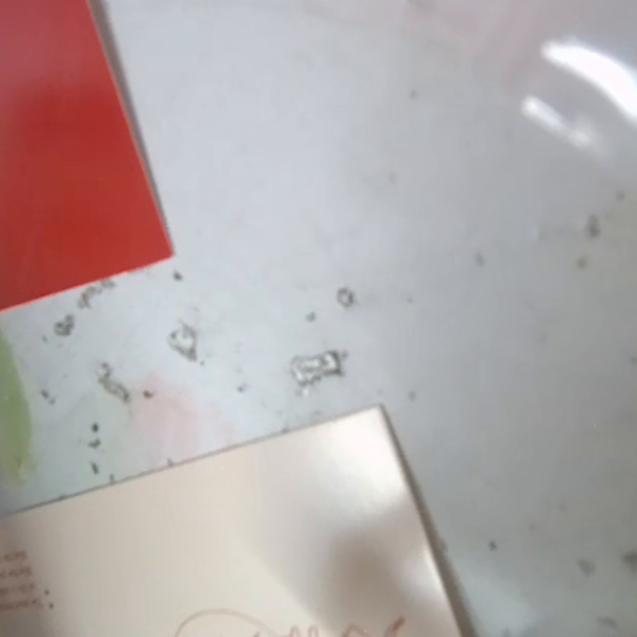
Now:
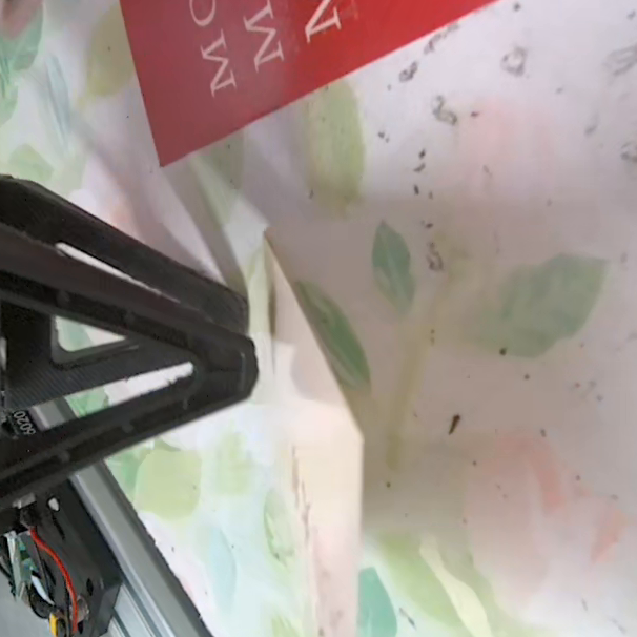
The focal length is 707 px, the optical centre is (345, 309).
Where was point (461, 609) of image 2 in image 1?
out of view
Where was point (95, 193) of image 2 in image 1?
out of view
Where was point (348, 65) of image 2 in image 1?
out of view
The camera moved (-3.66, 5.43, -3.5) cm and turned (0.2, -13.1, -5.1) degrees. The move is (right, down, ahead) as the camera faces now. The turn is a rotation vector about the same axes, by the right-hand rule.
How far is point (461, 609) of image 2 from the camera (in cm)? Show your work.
In image 1: out of view, so can't triangulate
Depth ≈ 19.8 cm
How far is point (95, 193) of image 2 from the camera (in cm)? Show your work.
In image 1: out of view, so can't triangulate
Depth ≈ 29.6 cm
